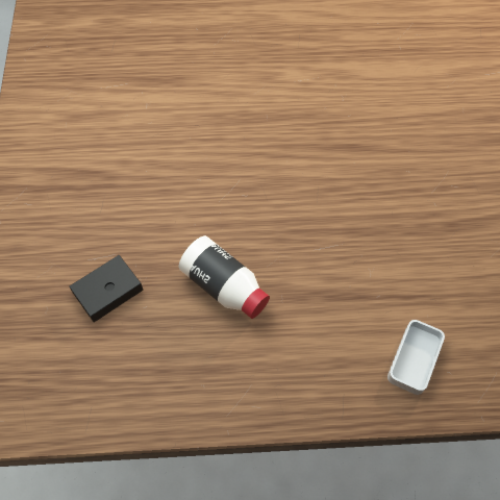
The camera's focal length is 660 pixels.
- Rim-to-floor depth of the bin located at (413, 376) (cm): 1.3
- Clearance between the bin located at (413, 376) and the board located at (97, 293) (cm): 27.3
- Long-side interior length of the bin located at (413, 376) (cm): 6.6
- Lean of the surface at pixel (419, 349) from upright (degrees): 90
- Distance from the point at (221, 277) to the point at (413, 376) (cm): 21.9
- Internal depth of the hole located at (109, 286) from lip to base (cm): 0.4
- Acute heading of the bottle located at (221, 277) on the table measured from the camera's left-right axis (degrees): 41
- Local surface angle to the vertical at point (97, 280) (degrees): 90
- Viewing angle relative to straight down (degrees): 29
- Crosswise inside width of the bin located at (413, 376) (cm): 3.4
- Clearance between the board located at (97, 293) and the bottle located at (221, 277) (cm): 4.3
